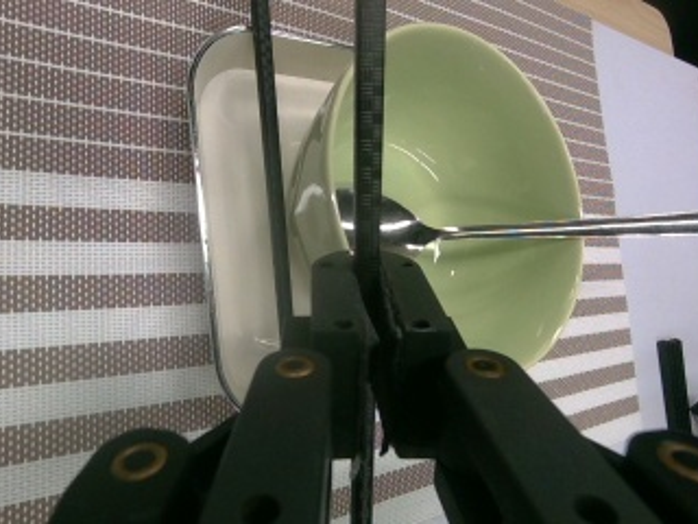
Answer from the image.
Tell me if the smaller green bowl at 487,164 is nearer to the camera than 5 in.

No.

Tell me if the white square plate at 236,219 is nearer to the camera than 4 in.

No.

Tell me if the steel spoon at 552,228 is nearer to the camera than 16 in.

Yes.

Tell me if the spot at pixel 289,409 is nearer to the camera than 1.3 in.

No.

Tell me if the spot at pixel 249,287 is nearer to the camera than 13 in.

Yes.

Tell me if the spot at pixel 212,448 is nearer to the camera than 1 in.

No.

